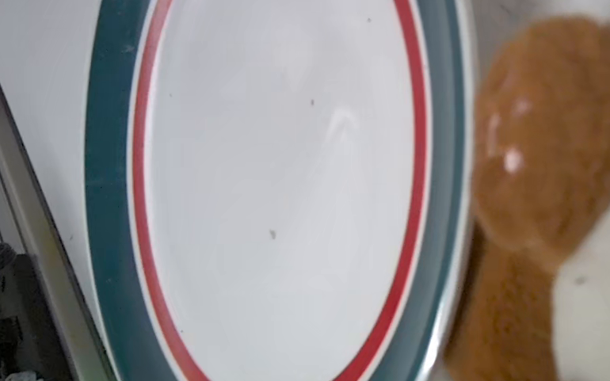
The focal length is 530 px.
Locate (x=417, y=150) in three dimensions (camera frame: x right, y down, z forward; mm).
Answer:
(23, -8, 108)

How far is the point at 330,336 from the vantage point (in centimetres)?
13.3

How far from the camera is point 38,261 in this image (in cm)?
34.3

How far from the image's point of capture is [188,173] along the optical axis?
19.3cm

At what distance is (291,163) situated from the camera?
0.147m

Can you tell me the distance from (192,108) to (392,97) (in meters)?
0.091

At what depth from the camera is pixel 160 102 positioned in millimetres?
208

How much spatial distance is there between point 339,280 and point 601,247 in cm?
8.4

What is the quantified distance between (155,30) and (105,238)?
7.0 cm

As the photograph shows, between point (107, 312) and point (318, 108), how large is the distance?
0.116m

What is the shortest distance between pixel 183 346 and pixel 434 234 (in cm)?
11.5

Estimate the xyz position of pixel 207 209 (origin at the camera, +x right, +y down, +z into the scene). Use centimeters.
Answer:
(-2.7, 0.6, 18.3)

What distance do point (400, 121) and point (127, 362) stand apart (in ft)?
0.437

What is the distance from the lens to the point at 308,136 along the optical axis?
0.462 feet

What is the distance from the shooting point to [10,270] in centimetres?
34.5

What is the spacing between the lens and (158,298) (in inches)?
7.86

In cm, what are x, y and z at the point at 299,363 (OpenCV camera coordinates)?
(0.0, 4.2, 14.2)

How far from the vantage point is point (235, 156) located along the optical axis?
170mm
